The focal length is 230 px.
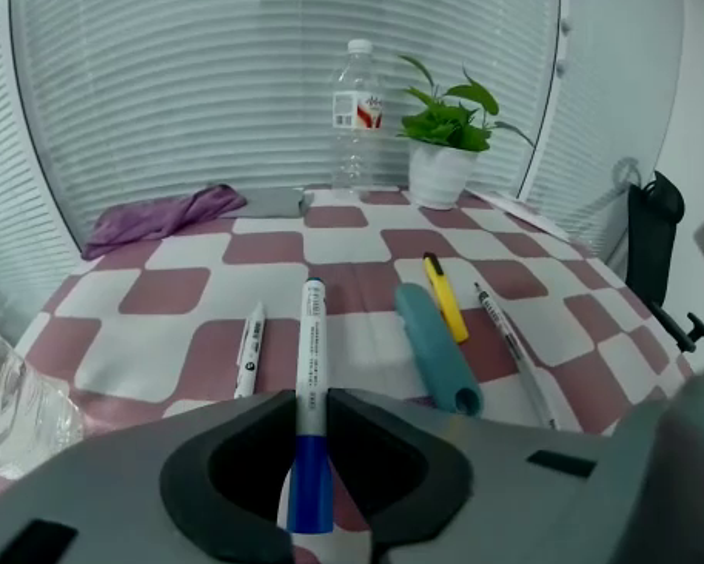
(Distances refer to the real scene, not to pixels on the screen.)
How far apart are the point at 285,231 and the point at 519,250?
318mm

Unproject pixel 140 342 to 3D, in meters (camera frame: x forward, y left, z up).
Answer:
(0.130, 0.158, -0.049)

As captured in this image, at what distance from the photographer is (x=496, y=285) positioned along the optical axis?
232mm

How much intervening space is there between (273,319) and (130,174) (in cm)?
44.5

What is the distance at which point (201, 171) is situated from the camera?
1.132ft

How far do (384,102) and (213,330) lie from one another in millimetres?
449

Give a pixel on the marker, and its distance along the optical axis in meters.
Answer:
[311, 339], 0.118 meters

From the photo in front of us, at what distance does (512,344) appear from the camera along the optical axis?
169mm

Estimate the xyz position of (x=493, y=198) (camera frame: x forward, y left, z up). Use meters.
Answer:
(0.451, -0.303, 0.172)

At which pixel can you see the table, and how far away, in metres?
(185, 292), 0.177 metres

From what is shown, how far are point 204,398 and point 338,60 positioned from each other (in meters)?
0.473

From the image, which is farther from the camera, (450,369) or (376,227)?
(376,227)

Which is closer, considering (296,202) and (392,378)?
(392,378)

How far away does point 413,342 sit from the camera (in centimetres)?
15.9

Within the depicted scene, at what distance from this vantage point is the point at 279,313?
0.174m

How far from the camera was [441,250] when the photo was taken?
27.2cm

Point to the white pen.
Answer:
(251, 352)

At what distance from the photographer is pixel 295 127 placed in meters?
0.350

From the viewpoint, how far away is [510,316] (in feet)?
0.655

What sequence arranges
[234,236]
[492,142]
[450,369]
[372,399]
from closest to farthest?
[372,399]
[450,369]
[234,236]
[492,142]
